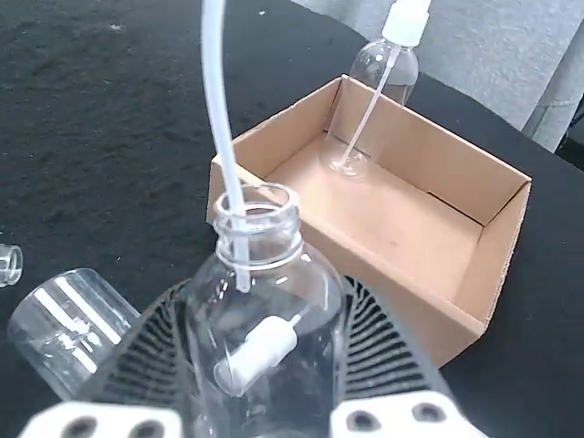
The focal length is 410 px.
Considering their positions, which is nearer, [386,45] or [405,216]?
[386,45]

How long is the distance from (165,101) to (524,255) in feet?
0.953

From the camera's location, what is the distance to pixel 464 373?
23.0cm

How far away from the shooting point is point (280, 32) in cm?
43.2

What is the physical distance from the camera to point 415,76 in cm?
26.3

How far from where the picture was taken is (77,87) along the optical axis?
303 mm

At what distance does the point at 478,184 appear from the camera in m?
0.300

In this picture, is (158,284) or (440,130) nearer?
(158,284)

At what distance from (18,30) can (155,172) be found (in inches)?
7.53

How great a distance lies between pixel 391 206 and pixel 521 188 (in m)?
0.087

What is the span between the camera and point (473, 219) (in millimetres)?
317

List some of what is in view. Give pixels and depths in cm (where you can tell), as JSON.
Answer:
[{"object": "bottle", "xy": [265, 275]}, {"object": "box", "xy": [401, 229], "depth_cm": 29.3}]

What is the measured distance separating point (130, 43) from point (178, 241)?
0.208 meters

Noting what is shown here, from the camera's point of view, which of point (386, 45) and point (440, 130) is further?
point (440, 130)

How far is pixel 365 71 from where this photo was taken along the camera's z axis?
260 mm

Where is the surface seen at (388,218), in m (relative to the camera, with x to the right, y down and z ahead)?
(0.072, 0.003, 0.296)

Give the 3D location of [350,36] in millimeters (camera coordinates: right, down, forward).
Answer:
(71, -198, 463)

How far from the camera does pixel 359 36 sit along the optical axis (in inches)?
18.46
